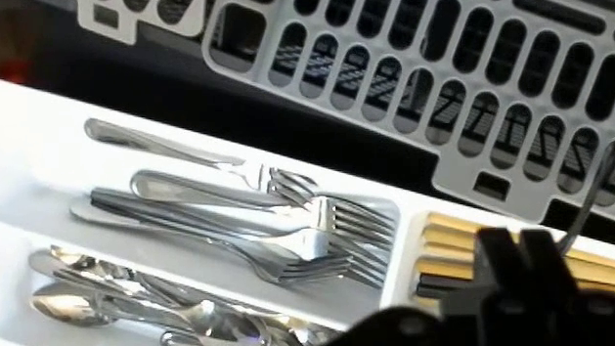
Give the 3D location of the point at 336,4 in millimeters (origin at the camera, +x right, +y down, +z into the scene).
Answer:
(12, -66, 288)

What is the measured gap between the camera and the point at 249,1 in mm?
292

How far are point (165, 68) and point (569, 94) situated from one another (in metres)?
0.28

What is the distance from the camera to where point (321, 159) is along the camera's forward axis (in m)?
0.46

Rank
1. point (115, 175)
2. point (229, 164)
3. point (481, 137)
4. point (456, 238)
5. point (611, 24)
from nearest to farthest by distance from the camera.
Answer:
point (611, 24), point (481, 137), point (456, 238), point (229, 164), point (115, 175)

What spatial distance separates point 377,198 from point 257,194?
0.09m

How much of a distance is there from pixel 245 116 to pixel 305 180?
0.06m

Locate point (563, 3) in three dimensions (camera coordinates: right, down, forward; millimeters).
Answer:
(96, -64, 264)

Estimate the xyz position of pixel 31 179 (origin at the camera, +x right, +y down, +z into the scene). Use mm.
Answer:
(-189, 5, 523)

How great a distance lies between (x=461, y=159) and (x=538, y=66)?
0.05 meters

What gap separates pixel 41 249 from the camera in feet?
1.79

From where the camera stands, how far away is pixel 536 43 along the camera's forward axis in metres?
0.27

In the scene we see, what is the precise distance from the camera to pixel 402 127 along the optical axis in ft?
0.96

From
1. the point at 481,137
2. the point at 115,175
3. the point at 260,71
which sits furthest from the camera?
the point at 115,175

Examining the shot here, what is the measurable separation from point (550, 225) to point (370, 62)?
105 millimetres

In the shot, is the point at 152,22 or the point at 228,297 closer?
the point at 152,22

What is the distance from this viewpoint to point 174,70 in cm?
47.5

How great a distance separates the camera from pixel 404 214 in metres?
0.41

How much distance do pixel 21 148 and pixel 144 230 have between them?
9.6cm

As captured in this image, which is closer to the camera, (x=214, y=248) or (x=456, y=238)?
(x=456, y=238)

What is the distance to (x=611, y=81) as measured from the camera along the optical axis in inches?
10.33

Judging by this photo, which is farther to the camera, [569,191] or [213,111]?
[213,111]

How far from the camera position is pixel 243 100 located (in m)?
0.47
